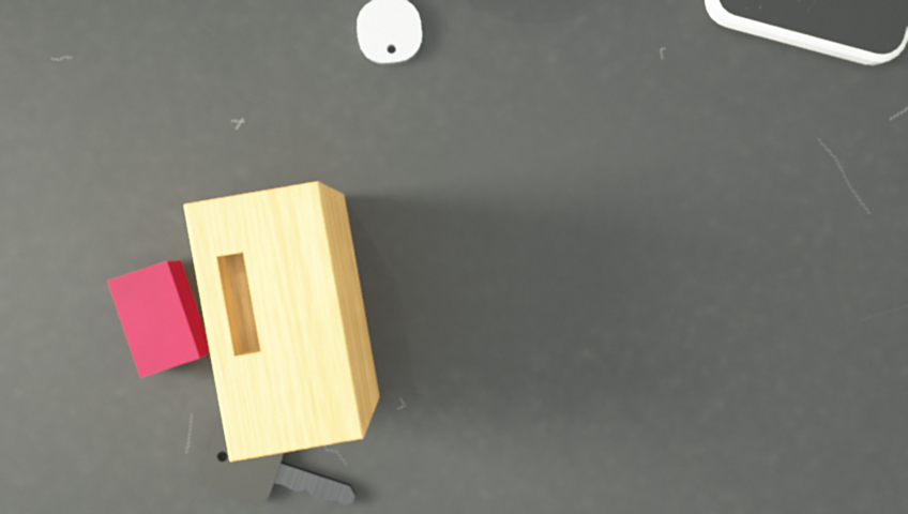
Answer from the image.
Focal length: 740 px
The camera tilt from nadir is 2 deg.
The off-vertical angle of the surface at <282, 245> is 90 deg.
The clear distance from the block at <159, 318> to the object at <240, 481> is 27 mm.
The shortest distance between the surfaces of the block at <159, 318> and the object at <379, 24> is 104 mm.
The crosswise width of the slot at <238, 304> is 8 mm.
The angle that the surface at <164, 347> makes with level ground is 0 deg.
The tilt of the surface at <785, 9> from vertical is 90 deg.
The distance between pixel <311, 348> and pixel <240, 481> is 88 mm.
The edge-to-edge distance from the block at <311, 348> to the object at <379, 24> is 51 mm.
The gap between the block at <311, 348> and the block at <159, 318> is 19 mm.
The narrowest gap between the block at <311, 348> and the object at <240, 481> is 6 mm.
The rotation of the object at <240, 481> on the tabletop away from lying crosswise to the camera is 19 deg.
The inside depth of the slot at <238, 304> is 10 mm.
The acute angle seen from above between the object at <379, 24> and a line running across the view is 84 deg.
